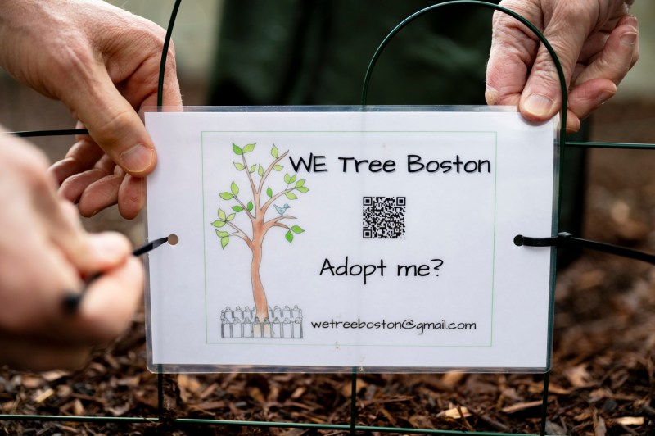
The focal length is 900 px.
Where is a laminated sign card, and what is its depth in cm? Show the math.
Location: (351, 238)
Opposite edges: (151, 238), (551, 232)
Apparent size = sqrt((551 - 151)^2 + (238 - 232)^2) = 400 px
True size ≈ 21.4 cm
Depth = focal length * true size / apparent size = 900 * 21.4 / 400 = 48.1 cm
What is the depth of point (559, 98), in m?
0.476
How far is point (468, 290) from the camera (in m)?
0.486
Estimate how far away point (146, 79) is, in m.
0.518
